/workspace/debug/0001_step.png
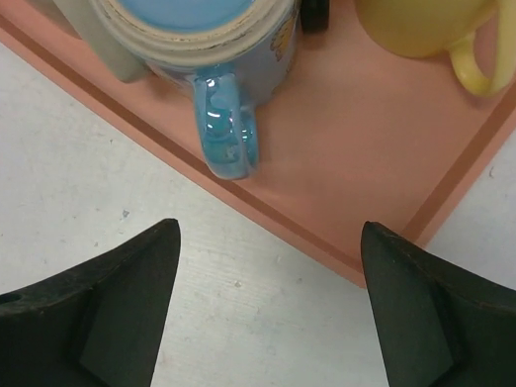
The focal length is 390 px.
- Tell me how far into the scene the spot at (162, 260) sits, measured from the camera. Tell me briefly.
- Estimated at 13.1 centimeters.
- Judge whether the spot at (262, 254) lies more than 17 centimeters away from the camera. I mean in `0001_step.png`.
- yes
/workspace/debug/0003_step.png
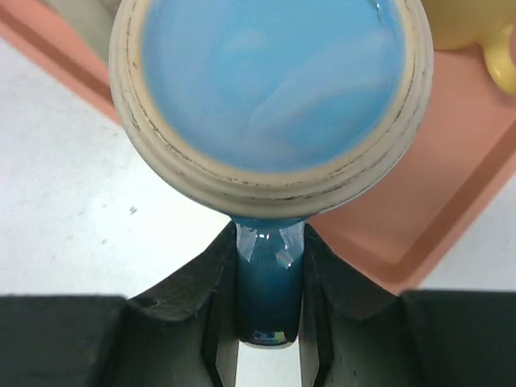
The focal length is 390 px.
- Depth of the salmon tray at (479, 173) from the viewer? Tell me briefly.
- I'd say 22.5 centimeters.
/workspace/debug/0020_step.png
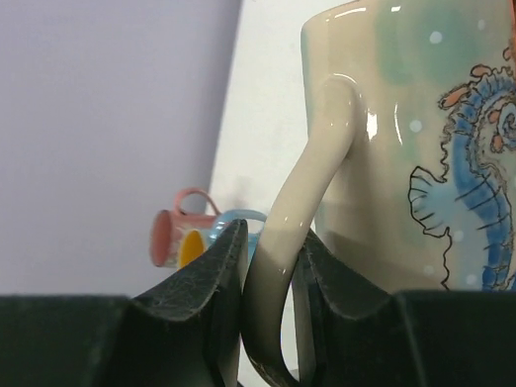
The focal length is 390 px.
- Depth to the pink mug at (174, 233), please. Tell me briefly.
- About 57.0 centimeters from the camera.
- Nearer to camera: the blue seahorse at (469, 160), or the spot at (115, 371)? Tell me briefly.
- The spot at (115, 371), by the look of it.
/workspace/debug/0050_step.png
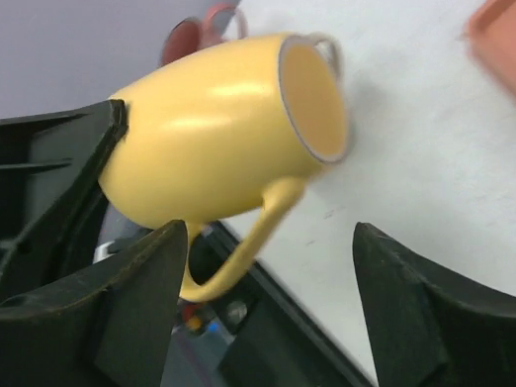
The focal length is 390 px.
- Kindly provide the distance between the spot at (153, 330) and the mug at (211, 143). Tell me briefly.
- Approximately 7.5 centimeters.
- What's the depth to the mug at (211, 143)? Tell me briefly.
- Its depth is about 15.6 centimeters.
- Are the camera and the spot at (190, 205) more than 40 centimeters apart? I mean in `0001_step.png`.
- no
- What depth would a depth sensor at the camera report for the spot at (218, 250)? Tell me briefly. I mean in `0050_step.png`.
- The spot at (218, 250) sits about 56.6 centimeters away.
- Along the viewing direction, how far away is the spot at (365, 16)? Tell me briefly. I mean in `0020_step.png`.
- 11.2 centimeters.
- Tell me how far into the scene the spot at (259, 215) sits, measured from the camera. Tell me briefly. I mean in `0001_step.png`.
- Maybe 24.2 centimeters.
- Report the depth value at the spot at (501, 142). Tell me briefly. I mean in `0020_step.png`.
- Estimated at 11.3 centimeters.
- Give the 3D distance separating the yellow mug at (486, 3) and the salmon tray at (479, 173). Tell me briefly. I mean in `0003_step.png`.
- Roughly 10.3 centimeters in a straight line.
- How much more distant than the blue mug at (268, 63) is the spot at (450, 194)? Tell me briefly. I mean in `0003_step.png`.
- My estimate is 13.6 centimeters.
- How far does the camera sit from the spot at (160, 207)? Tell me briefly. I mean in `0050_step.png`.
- It's about 18.3 centimeters away.
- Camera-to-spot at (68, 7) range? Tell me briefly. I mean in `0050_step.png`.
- Somewhere near 55.6 centimeters.
